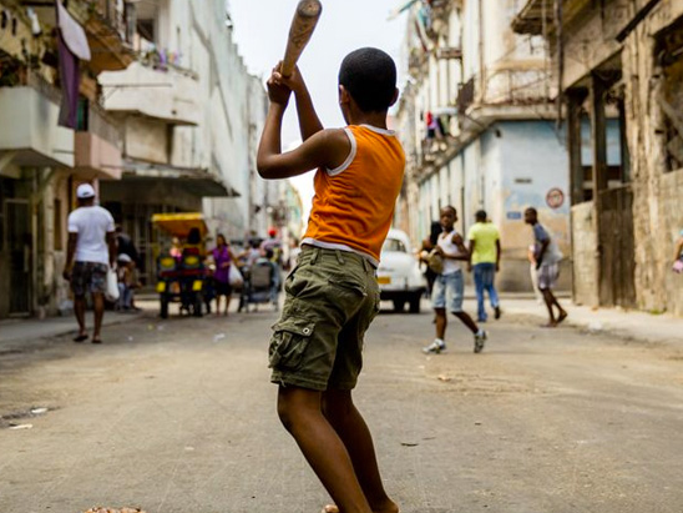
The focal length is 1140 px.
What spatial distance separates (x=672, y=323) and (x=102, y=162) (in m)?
13.4

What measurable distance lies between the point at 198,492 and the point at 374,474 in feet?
2.96

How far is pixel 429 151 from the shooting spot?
4897 centimetres

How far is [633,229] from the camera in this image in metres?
20.6

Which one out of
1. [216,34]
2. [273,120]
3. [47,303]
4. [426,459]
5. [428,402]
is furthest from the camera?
[216,34]

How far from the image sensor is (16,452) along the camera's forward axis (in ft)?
18.7

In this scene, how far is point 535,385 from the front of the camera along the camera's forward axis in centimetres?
875

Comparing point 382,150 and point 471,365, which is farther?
point 471,365

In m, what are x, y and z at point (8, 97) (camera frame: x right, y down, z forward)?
(-5.39, -2.56, 18.18)

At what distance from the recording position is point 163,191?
125ft

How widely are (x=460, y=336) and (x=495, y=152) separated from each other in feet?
64.0

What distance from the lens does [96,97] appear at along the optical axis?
92.3ft

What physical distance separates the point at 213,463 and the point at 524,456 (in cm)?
147

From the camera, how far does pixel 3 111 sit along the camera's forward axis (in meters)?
18.1

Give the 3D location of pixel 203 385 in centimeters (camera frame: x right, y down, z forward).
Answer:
(-106, 99, 875)

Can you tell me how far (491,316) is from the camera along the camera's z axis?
20804 millimetres

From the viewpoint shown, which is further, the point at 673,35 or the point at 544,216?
the point at 544,216

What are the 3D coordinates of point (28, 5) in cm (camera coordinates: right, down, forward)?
(-583, -466, 2087)

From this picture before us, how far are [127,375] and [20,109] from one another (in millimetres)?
9631

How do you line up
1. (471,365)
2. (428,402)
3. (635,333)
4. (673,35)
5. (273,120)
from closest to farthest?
(273,120)
(428,402)
(471,365)
(635,333)
(673,35)

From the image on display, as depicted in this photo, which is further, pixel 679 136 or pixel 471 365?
pixel 679 136

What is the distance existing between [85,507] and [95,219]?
9.84 m

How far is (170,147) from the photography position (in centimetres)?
3884
